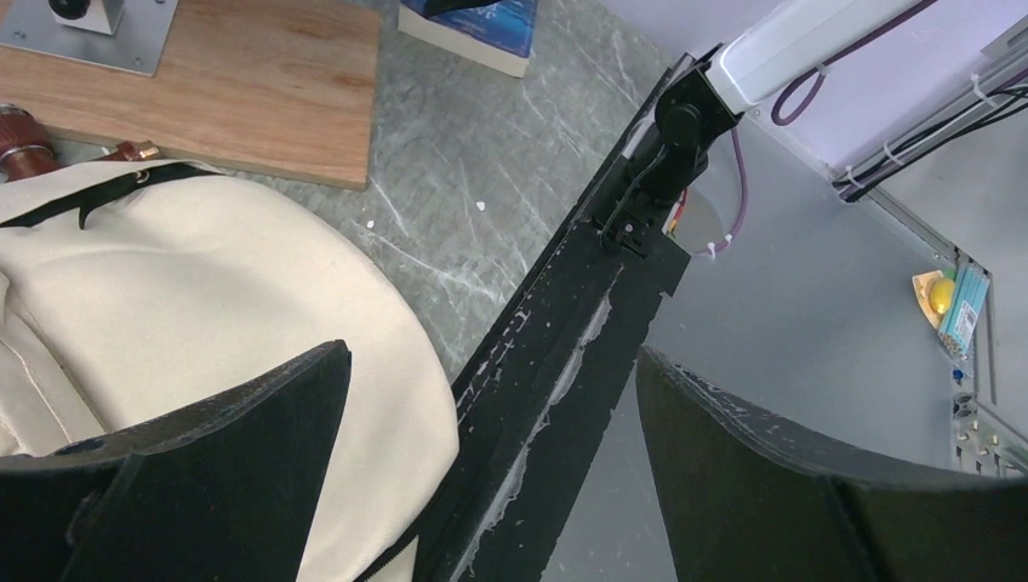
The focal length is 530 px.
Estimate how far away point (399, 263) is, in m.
0.44
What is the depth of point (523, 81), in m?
0.59
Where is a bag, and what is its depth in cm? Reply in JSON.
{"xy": [176, 285], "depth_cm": 30.8}
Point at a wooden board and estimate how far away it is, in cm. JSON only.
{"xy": [255, 103], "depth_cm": 43.7}
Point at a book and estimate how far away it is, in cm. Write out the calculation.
Pixel: (486, 33)
Endpoints: (421, 38), (532, 38)
Apparent size = 532 - 421 = 111 px
True size ≈ 12.5 cm
Distance = focal length × true size / apparent size = 530 × 12.5 / 111 = 59.7 cm
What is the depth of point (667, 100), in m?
0.48
